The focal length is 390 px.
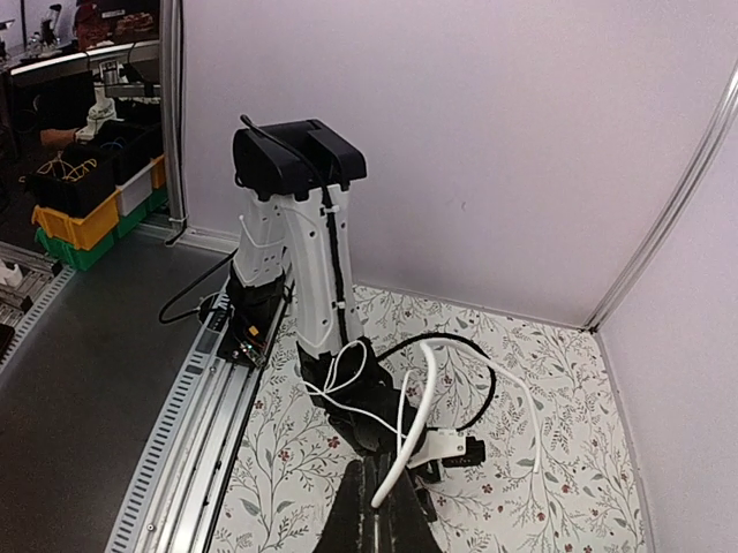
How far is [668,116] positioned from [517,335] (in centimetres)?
54.6

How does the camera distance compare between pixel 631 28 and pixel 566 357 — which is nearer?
pixel 631 28

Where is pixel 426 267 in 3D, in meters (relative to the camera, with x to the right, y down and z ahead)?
(0.120, -0.013, 0.848)

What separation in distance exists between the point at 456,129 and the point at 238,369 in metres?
0.55

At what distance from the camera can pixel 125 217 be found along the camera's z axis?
0.75 metres

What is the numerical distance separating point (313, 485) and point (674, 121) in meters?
0.88

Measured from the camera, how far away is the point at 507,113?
1.997 ft

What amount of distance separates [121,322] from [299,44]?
0.58 metres

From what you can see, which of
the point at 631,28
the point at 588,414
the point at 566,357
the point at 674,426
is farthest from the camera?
the point at 566,357

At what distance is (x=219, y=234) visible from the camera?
32.65 inches

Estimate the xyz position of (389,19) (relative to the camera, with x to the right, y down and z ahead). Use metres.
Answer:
(0.029, -0.401, 0.530)

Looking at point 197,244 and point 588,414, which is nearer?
point 588,414

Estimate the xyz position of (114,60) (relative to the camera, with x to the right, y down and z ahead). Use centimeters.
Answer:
(-56.5, -47.0, 65.0)

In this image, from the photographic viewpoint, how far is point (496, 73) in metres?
0.57

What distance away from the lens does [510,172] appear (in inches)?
26.83

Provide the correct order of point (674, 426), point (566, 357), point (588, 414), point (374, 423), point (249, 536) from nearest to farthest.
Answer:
point (374, 423)
point (249, 536)
point (674, 426)
point (588, 414)
point (566, 357)

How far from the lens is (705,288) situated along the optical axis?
54.4 centimetres

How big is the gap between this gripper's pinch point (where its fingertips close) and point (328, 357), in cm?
31.5

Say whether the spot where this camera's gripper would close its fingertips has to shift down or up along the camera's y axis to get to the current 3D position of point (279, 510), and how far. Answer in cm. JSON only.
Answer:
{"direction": "down", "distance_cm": 26.7}

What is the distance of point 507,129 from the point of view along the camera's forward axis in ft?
2.06

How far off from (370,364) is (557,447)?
420 mm

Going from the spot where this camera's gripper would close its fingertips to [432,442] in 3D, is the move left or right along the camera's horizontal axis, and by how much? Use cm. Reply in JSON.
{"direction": "right", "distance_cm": 7.1}

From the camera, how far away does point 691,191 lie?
60.5 centimetres

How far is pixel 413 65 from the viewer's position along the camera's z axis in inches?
22.71

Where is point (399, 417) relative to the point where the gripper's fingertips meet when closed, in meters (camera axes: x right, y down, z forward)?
(0.027, 0.088, 0.271)

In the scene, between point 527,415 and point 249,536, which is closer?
point 249,536

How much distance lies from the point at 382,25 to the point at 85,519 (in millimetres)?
848
